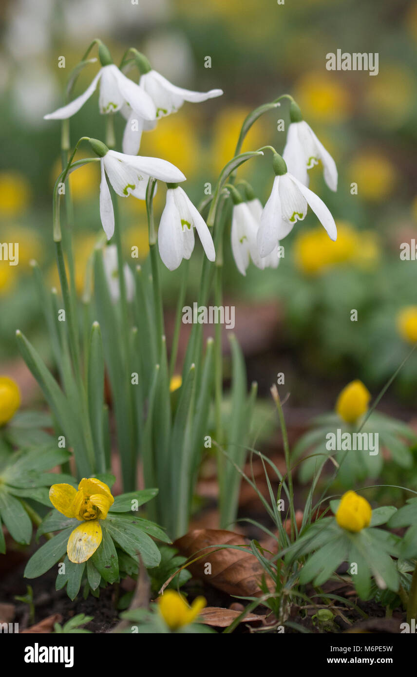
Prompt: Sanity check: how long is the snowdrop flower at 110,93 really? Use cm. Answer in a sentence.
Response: The overall length of the snowdrop flower at 110,93 works out to 3.2 centimeters.

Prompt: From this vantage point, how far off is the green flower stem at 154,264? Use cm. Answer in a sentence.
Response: The estimated depth of the green flower stem at 154,264 from the camera is 27.4 centimeters.

